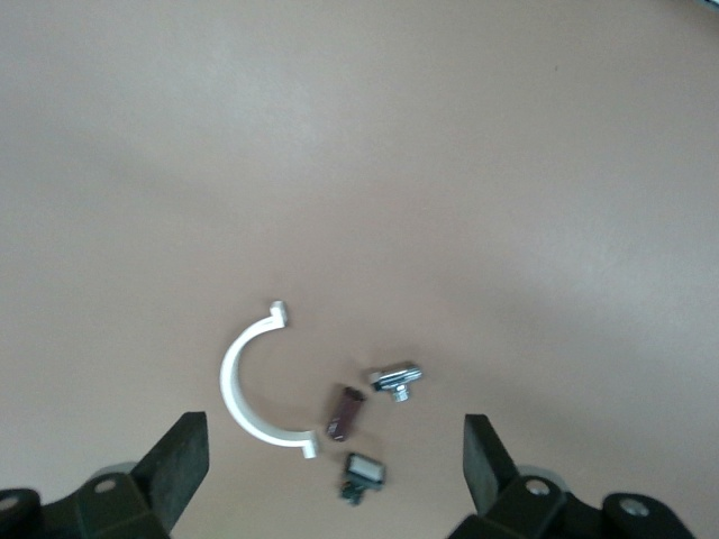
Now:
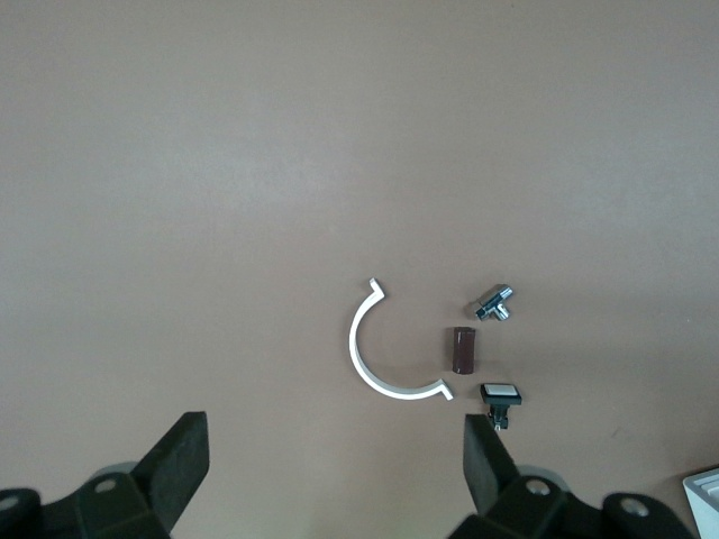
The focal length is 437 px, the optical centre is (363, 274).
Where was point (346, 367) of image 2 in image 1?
[215, 379]
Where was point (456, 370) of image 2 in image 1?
[330, 428]
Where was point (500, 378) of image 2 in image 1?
[372, 454]
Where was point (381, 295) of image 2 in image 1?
[281, 324]
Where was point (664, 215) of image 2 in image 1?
[607, 362]
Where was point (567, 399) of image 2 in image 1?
[430, 500]
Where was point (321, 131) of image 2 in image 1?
[287, 115]
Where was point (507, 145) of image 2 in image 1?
[483, 221]
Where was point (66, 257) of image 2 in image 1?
out of view
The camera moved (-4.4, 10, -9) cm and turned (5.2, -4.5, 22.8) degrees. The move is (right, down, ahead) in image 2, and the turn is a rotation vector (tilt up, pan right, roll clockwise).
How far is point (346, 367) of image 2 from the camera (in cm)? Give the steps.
Same point in image 1: (215, 379)
Lens distortion: small
With the camera's turn undone = (215, 379) rotated by (-5.2, 4.5, -22.8) degrees = (308, 462)
Shift in y = 462 - 367 = 95 px
Pixels from centre = 462 - 274 = 188 px
Depth = (focal length * move down - pixels from centre * move ahead) / shift = (437 * 10 - 188 * (-9)) / 95 = (4370 - (-1692)) / 95 = 6062 / 95 = 63.8 cm
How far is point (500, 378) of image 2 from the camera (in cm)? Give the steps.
Same point in image 1: (372, 454)
Lens distortion: small
With the camera's turn undone = (372, 454) rotated by (-5.2, 4.5, -22.8) degrees = (488, 478)
Shift in y = 478 - 378 = 100 px
Pixels from centre = 478 - 274 = 204 px
Depth = (focal length * move down - pixels from centre * move ahead) / shift = (437 * 10 - 204 * (-9)) / 100 = (4370 - (-1836)) / 100 = 6206 / 100 = 62.1 cm
